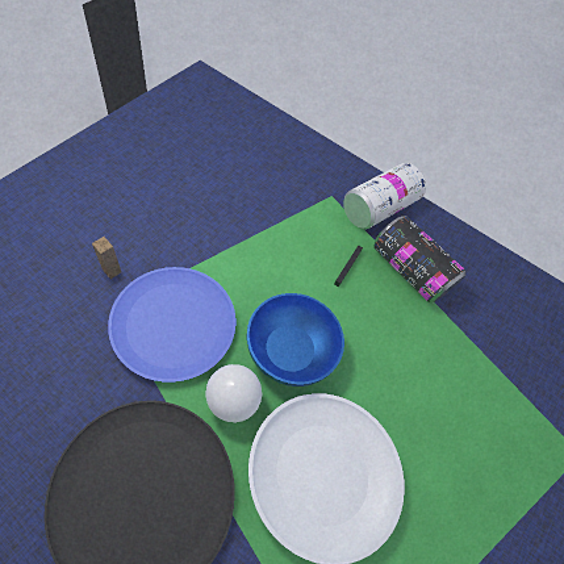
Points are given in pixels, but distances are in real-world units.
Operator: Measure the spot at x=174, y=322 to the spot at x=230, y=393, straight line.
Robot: 14.9cm
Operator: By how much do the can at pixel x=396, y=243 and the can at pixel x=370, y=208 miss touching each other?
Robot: 2.2cm
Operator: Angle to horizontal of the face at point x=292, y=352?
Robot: 0°
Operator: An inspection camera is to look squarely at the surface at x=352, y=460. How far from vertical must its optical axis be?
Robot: 0°
